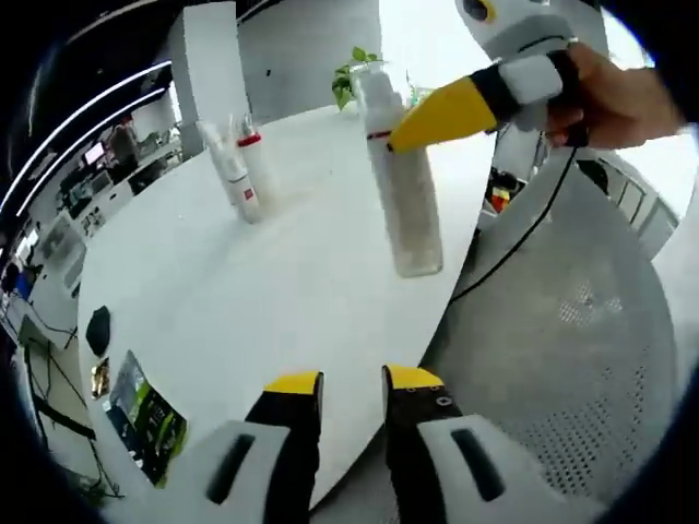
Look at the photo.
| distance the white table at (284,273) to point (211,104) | 2856mm. |
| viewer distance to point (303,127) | 858mm. |
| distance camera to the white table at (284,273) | 268mm. |
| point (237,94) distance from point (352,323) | 3119mm. |
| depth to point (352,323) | 215mm. |
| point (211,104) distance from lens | 1804mm. |
